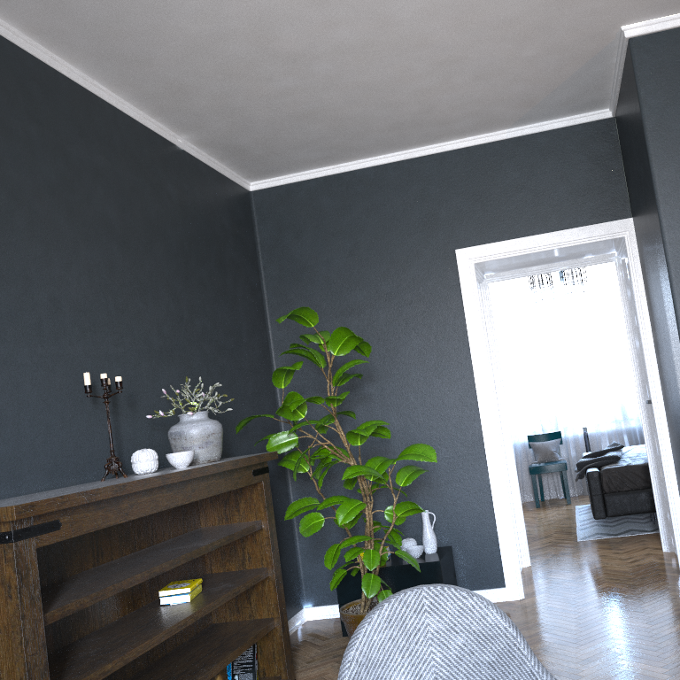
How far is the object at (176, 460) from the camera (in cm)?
324.4
